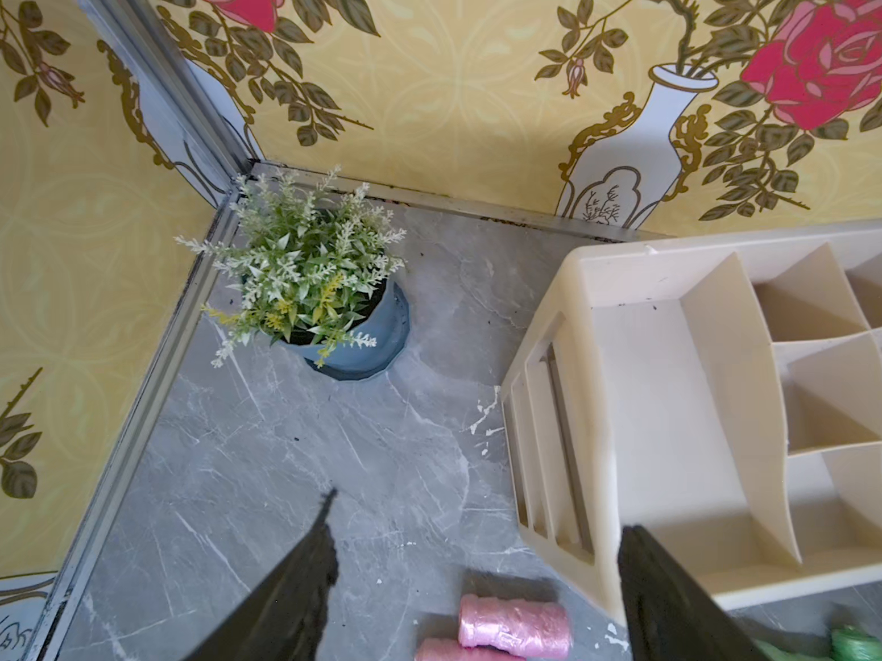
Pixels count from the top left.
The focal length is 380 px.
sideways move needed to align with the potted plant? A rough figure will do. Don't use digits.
Twelve centimetres left
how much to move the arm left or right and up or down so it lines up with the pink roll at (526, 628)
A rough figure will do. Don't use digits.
Five centimetres right, twenty-nine centimetres down
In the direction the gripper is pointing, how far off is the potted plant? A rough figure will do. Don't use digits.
Twenty-one centimetres
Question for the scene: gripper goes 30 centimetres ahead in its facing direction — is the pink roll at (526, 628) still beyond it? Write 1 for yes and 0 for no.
0
